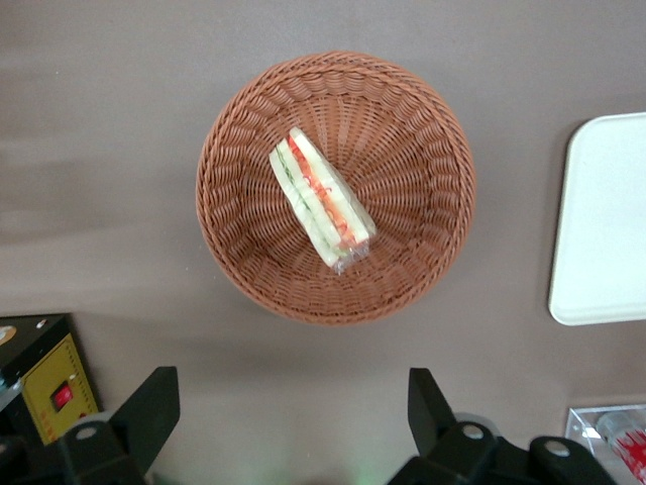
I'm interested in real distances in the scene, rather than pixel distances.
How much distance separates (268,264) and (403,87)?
9.73 inches

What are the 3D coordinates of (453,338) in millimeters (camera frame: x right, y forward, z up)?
(176, 538, -125)

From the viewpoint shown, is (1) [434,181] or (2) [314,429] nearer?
(1) [434,181]

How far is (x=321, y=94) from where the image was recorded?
40.9cm

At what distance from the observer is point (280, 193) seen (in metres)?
0.443

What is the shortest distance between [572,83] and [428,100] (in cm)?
18.0

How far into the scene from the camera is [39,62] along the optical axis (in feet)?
1.346

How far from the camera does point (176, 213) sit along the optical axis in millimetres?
471

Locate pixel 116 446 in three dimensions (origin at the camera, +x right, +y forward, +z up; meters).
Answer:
(-0.055, 0.102, -0.052)

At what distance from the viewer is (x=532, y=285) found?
1.667ft

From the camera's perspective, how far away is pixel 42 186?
458 mm

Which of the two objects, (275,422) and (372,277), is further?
(275,422)

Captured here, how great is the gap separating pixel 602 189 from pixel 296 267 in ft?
1.234

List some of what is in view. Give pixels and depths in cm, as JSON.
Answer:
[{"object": "sandwich", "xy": [322, 197], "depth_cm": 36.5}, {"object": "basket", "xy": [242, 262], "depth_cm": 45.1}]

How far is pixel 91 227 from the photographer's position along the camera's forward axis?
477 millimetres

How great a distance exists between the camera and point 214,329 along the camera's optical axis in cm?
53.1

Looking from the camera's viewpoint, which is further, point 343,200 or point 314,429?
point 314,429

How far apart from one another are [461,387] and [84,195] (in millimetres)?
563
